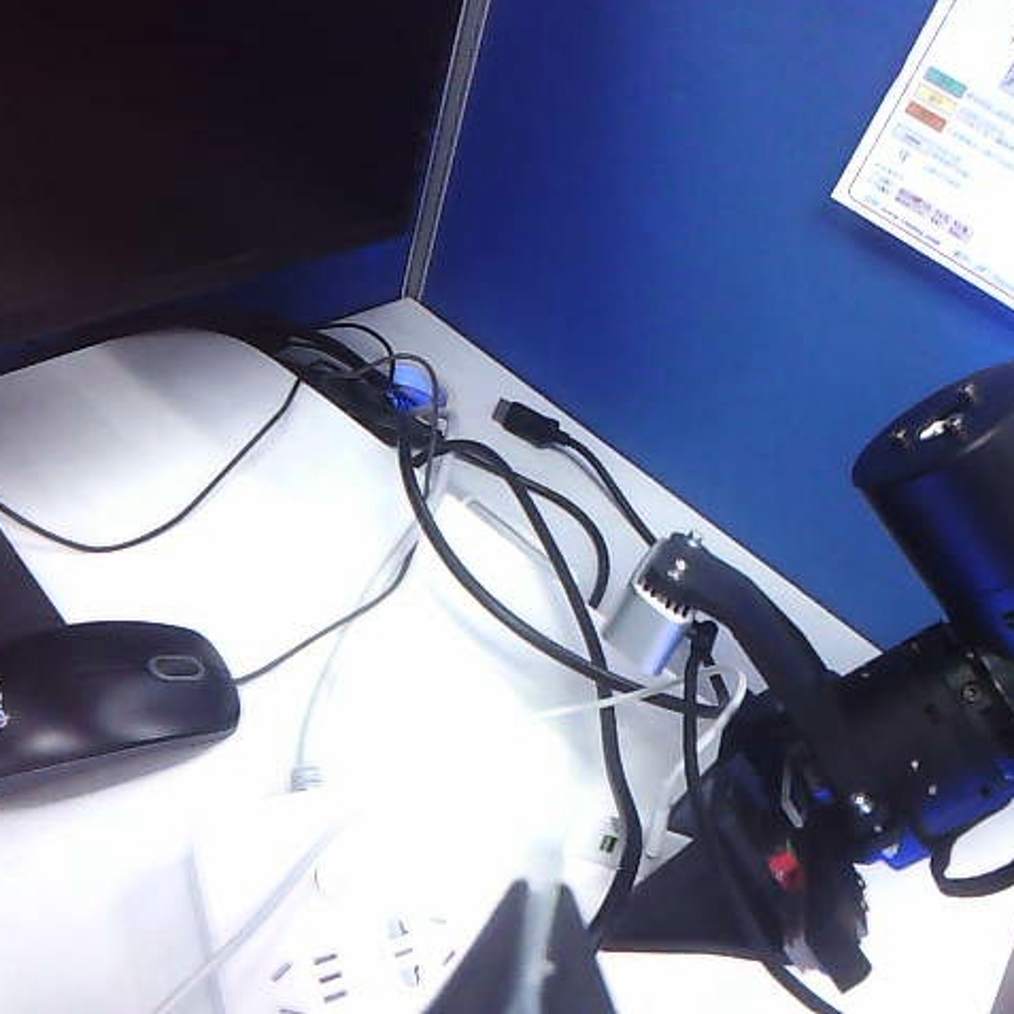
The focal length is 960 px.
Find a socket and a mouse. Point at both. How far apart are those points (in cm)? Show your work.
Socket: at (341, 966), depth ≈ 32.5 cm
Mouse: at (75, 706), depth ≈ 34.2 cm
Offset across the image ≈ 12.9 cm
Depth offset = 34.2 − 32.5 = 1.7 cm
Distance = √(offset across the image² + depth offset²) = √(12.9² + 1.7²) = 13.0 cm
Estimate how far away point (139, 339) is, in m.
0.54
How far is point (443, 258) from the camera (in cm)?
71.9
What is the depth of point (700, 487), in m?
0.68
